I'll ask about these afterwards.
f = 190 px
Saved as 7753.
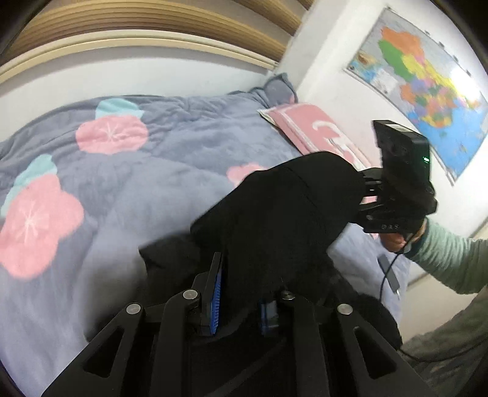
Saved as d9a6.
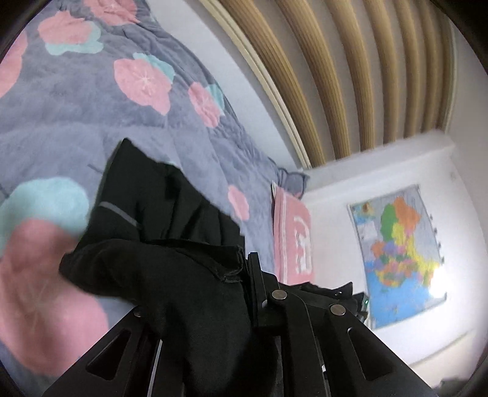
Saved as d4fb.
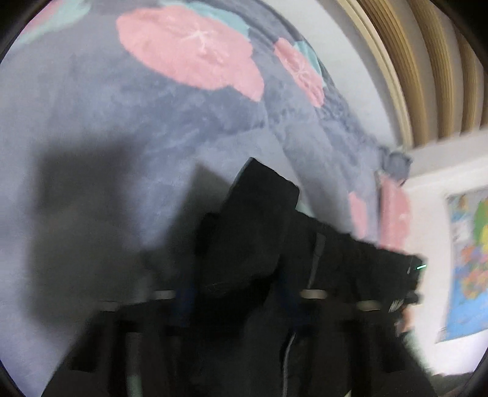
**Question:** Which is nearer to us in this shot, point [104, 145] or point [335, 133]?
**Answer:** Point [104, 145]

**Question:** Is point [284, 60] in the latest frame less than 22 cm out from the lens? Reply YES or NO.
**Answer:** NO

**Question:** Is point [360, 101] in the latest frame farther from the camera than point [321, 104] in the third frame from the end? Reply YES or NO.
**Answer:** NO

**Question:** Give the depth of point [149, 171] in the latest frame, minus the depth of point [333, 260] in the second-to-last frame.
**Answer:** -99.7 cm

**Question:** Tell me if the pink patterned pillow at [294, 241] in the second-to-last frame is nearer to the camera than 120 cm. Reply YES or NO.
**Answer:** YES

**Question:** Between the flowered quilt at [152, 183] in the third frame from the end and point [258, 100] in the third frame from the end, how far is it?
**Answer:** ~72.5 cm

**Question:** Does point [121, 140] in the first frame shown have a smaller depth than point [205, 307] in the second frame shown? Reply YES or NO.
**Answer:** NO

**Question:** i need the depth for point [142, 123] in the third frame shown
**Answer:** ~11.6 cm

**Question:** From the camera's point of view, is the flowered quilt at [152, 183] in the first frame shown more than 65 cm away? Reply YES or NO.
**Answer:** NO

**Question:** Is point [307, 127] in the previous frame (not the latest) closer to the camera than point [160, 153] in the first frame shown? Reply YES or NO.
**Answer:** NO

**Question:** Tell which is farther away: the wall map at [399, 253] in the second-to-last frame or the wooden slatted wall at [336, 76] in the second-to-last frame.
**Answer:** The wall map

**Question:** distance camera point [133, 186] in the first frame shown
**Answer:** ~35.7 cm

